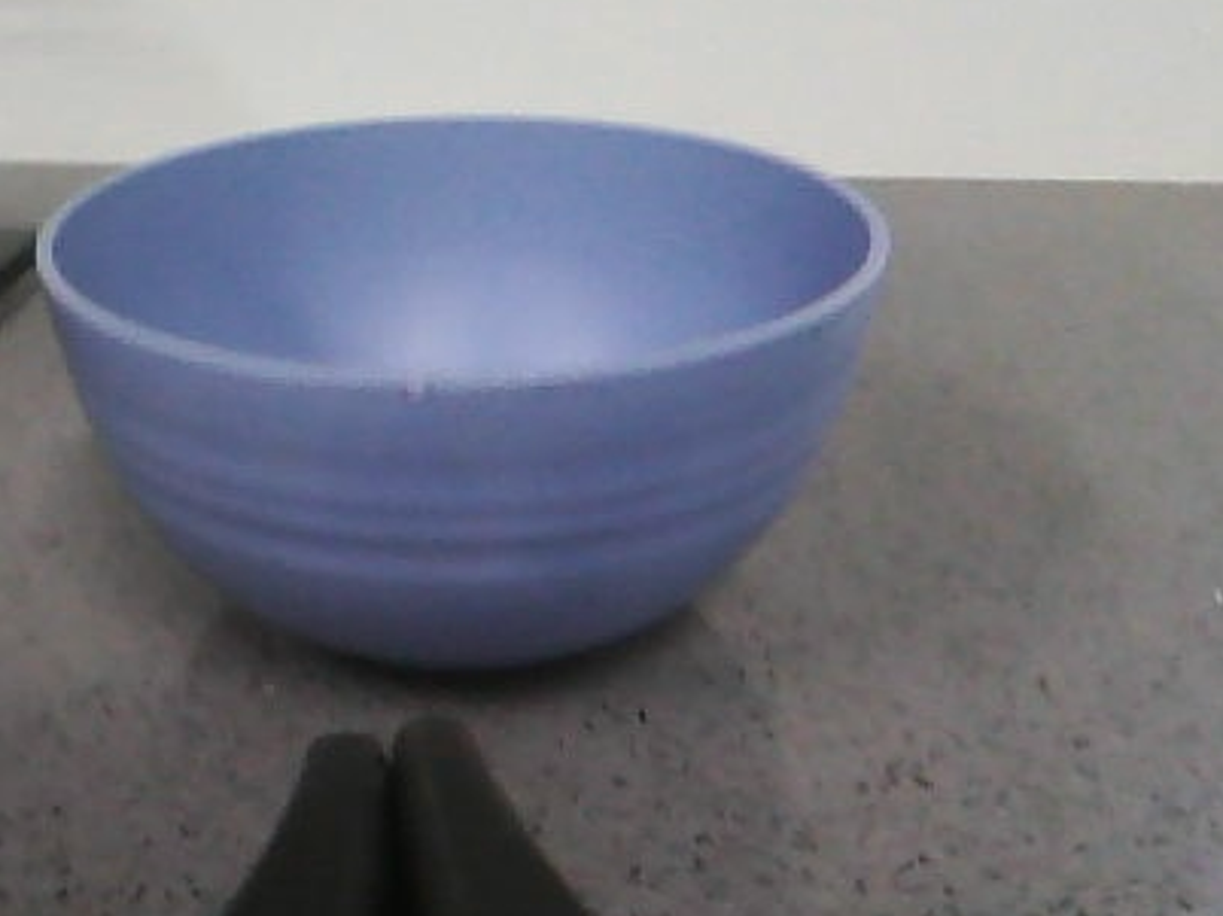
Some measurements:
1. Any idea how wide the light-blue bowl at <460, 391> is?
about 11.9 centimeters
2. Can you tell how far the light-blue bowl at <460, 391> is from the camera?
about 20.1 centimeters
